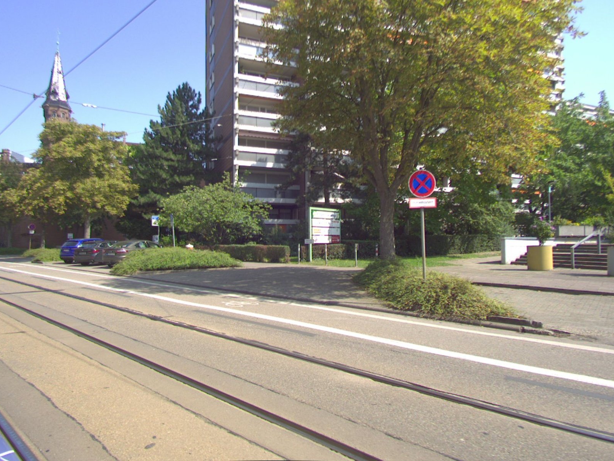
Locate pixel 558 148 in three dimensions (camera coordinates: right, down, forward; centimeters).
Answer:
(736, -234, 1182)

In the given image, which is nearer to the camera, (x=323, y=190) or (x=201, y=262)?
(x=201, y=262)

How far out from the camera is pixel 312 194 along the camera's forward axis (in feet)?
84.0

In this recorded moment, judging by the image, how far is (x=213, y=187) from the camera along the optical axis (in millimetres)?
32216

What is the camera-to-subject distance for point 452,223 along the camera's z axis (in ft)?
76.9

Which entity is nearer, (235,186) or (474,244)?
(474,244)

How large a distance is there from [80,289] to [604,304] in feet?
51.4

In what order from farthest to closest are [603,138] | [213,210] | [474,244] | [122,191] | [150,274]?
[603,138]
[122,191]
[474,244]
[213,210]
[150,274]

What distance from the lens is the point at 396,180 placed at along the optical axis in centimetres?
1277

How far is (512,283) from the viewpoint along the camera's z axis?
1253 cm

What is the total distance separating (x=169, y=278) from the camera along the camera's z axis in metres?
16.9

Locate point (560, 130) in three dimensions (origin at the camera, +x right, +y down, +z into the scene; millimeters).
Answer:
(7181, -2774, 11473)

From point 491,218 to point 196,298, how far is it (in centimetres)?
2138

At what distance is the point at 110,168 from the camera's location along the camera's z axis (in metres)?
30.5

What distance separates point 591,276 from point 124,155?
1180 inches

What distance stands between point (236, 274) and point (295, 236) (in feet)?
46.2

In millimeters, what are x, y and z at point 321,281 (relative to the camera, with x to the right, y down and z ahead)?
(515, 1830, 14240)

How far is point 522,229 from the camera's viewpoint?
3533 centimetres

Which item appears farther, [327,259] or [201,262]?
[327,259]

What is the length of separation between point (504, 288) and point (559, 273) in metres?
6.30

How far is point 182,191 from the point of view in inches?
1268

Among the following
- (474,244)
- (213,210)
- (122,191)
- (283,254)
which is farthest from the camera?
(122,191)

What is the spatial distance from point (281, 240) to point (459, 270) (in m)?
11.8
